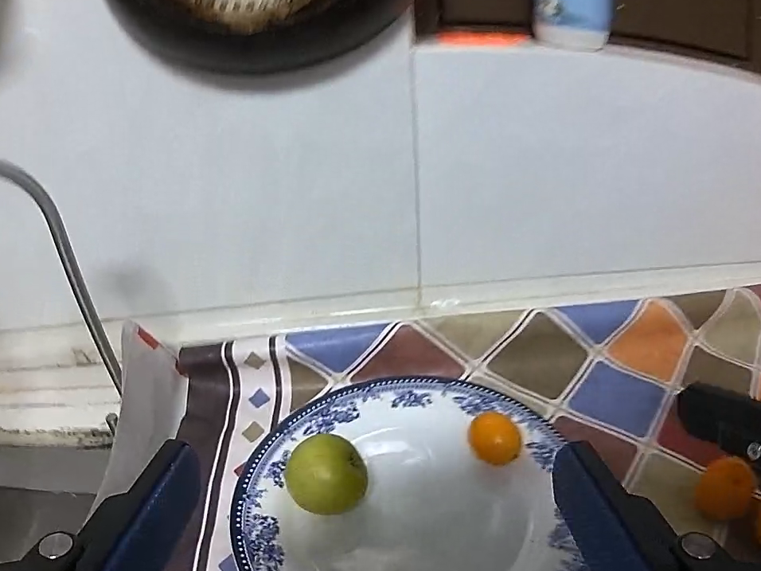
Which side of the green apple @ (326, 477) would I tap, left or right as seen in the image, to move it farther from the small orange @ (494, 438)? Answer: right
From the camera's perspective, is 'to the right of the small orange @ (494, 438)' a wrong description of where the green apple @ (326, 477) is? Answer: yes
